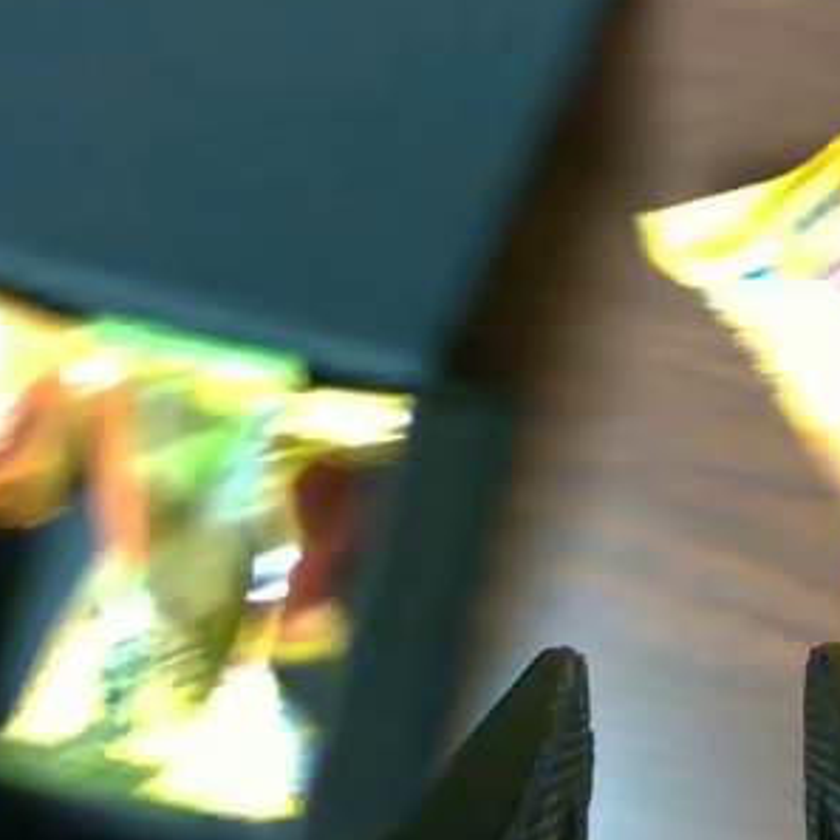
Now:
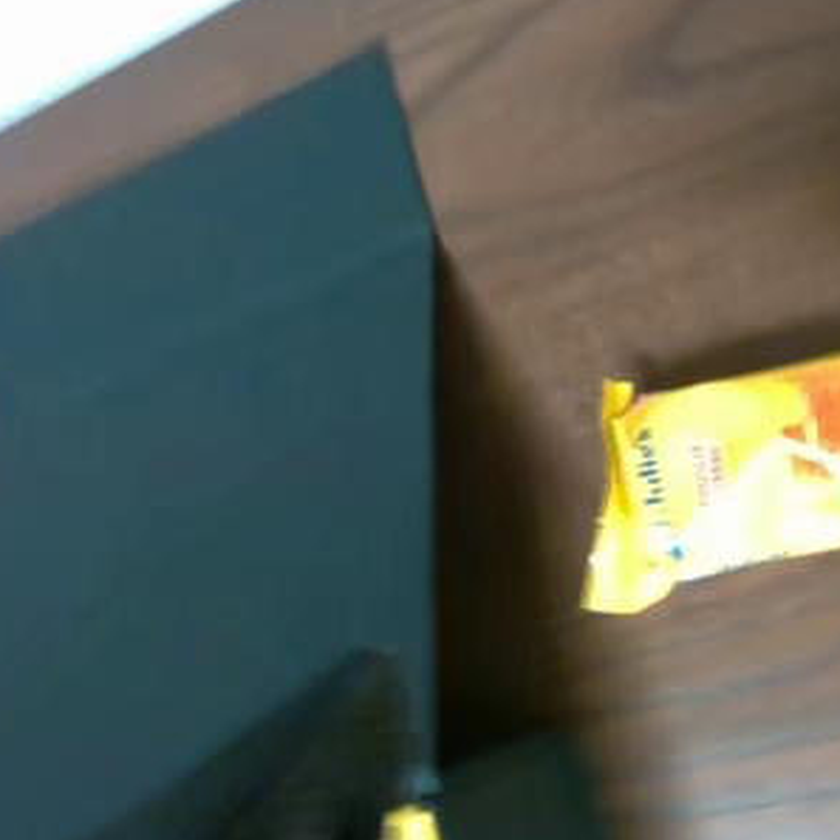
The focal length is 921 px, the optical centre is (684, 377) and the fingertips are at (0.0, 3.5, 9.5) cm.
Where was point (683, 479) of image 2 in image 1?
[825, 249]
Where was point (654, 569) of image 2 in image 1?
[722, 267]
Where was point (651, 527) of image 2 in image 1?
[764, 242]
